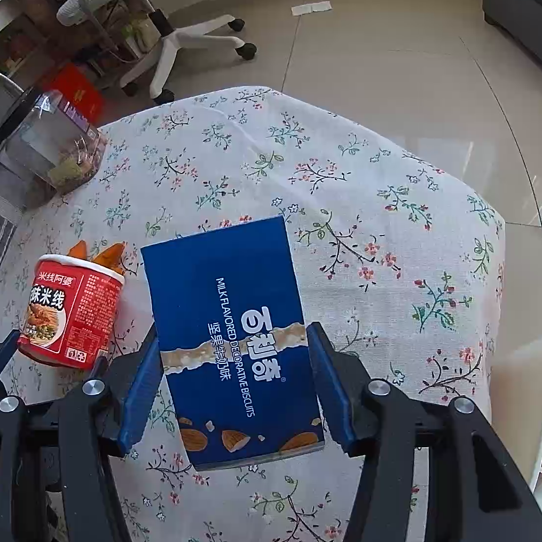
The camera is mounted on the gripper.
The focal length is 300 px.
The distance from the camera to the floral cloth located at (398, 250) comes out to 0.19 m.
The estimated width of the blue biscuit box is 0.05 m.
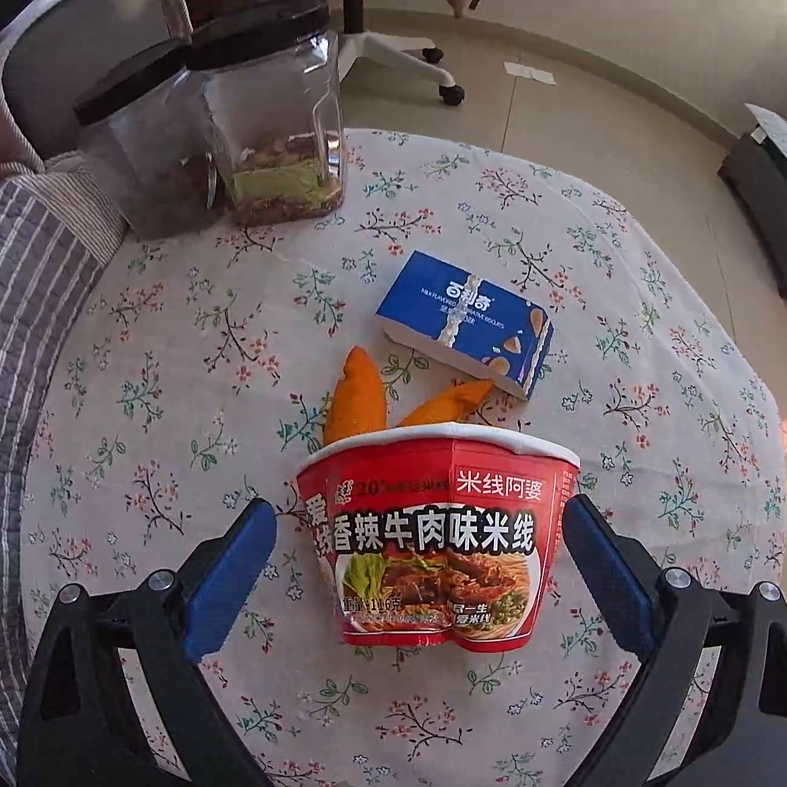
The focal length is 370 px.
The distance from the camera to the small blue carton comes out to 0.21 m.
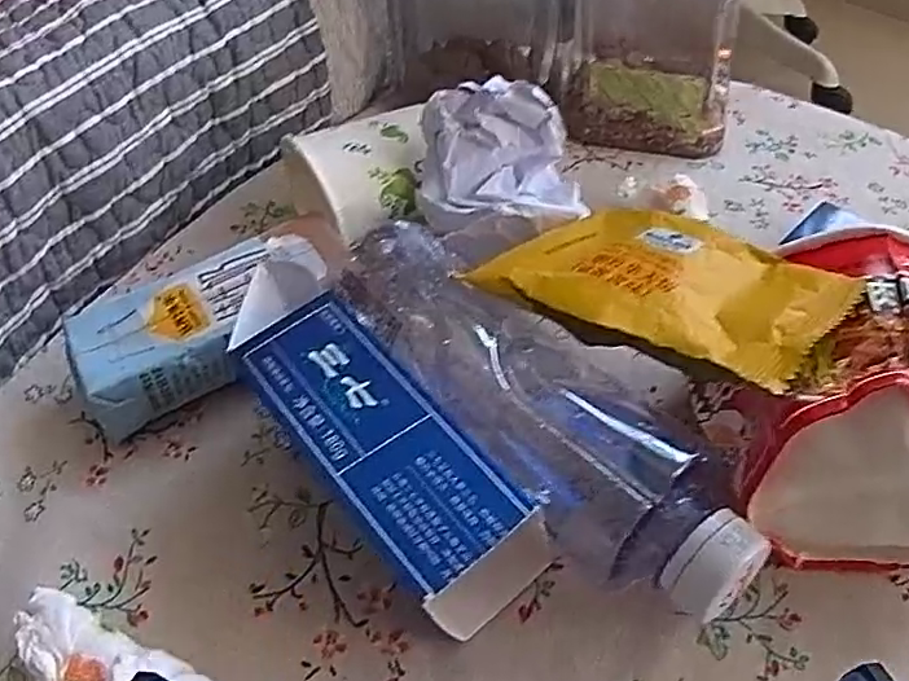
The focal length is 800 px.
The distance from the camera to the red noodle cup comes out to 0.21 m.
